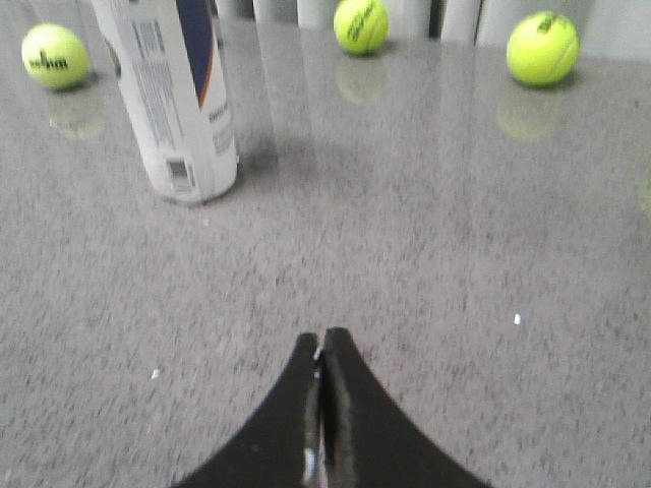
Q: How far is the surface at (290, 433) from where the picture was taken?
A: 7.4 centimeters
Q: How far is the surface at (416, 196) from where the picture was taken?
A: 39.3 centimeters
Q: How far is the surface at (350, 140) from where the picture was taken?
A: 46.5 centimeters
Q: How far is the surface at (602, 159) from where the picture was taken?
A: 41.6 centimeters
